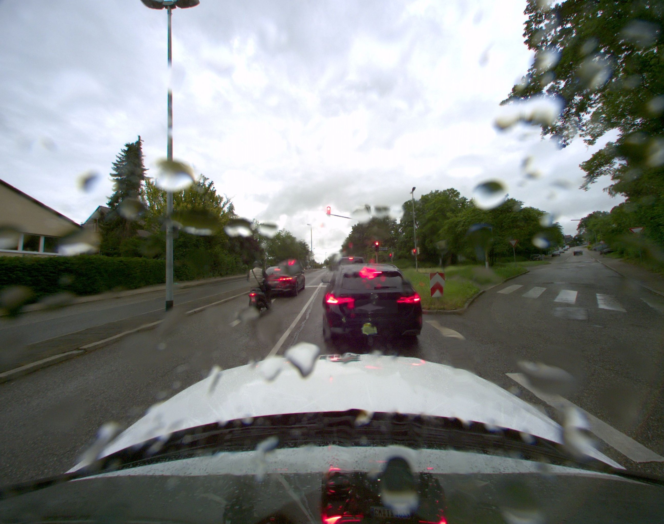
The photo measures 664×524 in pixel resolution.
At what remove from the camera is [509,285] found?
41.7ft

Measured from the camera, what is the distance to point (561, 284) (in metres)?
12.3

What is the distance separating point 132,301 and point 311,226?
45455 mm

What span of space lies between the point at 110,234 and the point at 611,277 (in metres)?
40.0

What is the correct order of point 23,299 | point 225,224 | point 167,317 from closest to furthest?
point 167,317, point 23,299, point 225,224

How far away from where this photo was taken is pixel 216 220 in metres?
26.7

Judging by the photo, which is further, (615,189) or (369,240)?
(369,240)

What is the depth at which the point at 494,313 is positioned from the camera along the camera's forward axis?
6.76 m

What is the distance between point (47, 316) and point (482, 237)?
21.0m

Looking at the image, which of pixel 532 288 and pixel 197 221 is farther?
pixel 197 221

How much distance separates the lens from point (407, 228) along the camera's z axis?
165 feet

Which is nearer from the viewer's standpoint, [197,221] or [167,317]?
[167,317]

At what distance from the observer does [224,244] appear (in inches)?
1456

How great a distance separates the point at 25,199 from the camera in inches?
720

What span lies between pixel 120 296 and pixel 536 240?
78.6m

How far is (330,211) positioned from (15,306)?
1714cm

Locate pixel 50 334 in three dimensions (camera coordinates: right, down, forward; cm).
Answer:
(-699, 177, 607)

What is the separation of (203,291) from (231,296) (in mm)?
5761

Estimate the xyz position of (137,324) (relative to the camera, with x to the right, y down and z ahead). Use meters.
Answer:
(-5.03, 1.59, 6.29)

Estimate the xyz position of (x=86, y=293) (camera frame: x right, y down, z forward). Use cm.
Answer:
(-1447, 191, 1438)

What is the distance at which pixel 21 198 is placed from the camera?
18.2m

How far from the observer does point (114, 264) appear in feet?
52.5

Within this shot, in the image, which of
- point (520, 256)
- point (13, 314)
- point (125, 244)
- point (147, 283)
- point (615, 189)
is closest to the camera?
point (13, 314)
